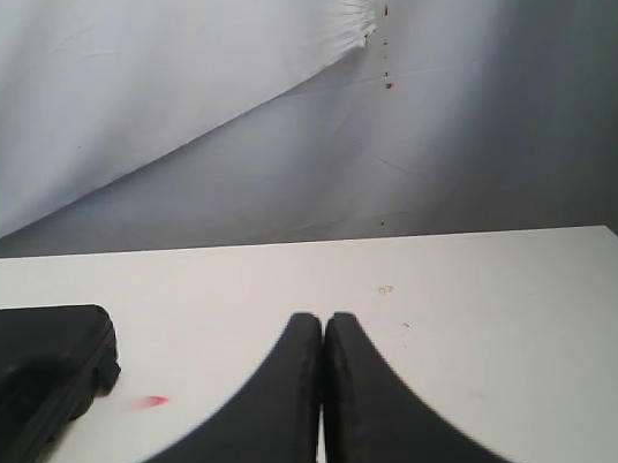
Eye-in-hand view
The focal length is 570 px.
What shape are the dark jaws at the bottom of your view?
They are tapered, each narrowing toward a blunt tip near the middle.
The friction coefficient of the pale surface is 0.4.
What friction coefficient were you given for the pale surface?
It is 0.4.
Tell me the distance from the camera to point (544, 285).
571mm
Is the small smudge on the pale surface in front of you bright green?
No, the smudge on the pale surface is red or pinkish.
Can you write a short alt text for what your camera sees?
Dark gripper jaws over a nearly bare pale surface, with a grey-white sheet behind and a black object at the left.
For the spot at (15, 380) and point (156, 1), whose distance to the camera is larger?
point (156, 1)
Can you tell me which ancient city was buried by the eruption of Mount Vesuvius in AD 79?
Pompeii was buried by that eruption, along with nearby towns such as Herculaneum.
